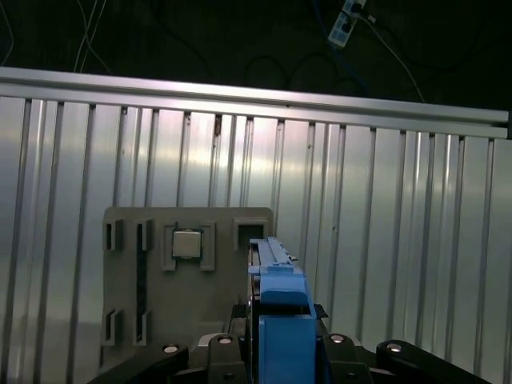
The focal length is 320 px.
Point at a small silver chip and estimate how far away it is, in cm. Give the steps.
Location: (187, 243)
Endpoints: (173, 243), (201, 245)
Size in pixels = √((201 − 173)² + (245 − 243)²) = 28 px
True size ≈ 3.3 cm
Depth = focal length × true size ÷ size in pixels = 320 × 3.3 ÷ 28 = 37.7 cm
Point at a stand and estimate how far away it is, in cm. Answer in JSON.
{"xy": [135, 321], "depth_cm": 36.7}
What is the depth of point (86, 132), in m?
0.396
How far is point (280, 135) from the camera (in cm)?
40.9
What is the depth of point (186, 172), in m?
0.401
